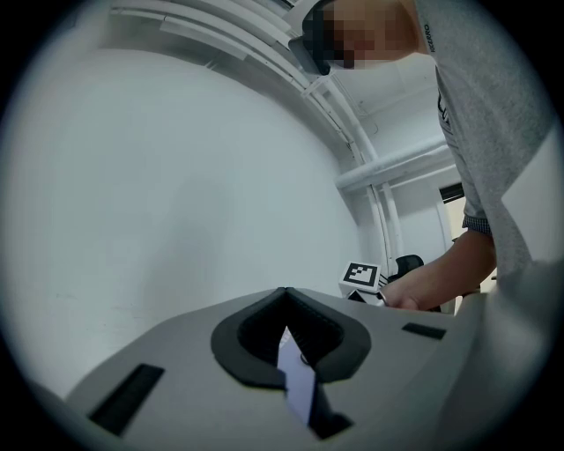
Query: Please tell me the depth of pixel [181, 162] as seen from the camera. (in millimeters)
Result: about 425 mm
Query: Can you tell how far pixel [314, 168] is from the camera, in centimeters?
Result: about 111.0 cm
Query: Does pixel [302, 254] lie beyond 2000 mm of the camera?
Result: no
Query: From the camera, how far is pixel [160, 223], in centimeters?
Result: about 34.4 cm
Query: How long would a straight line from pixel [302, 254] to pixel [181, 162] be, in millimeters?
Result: about 767 mm
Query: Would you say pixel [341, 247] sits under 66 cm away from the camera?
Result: no
